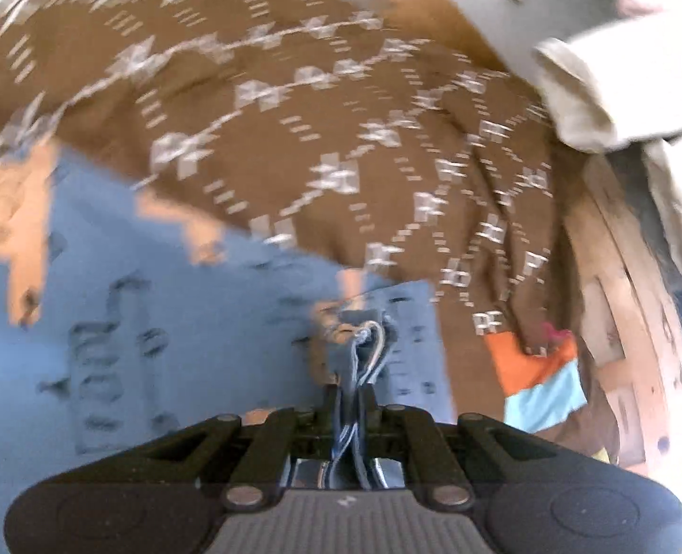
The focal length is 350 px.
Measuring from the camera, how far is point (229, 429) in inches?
3.21

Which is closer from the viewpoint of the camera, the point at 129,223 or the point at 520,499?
the point at 520,499

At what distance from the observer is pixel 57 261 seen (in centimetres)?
11.8

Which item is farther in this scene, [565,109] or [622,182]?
[622,182]

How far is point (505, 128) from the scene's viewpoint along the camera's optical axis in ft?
1.235

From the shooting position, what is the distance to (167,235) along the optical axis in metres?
0.156

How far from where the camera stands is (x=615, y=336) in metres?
0.440

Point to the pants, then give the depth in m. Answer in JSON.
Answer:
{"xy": [164, 321], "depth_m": 0.148}

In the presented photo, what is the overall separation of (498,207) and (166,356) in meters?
0.330

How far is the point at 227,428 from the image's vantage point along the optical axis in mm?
82

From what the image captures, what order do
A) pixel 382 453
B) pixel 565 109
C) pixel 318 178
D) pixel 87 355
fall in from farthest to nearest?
pixel 565 109 → pixel 318 178 → pixel 87 355 → pixel 382 453

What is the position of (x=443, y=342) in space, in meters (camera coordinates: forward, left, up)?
(0.293, -0.090, -0.057)

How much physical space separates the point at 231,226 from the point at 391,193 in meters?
0.136

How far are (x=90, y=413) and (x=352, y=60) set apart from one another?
0.374m

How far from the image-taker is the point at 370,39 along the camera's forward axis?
0.332m

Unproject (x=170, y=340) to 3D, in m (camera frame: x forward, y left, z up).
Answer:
(0.147, 0.080, -0.028)

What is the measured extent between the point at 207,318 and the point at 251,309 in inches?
0.97

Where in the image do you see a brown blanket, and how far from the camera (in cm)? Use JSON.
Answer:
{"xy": [297, 136], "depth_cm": 22.1}

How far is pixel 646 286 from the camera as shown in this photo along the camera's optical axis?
0.409m
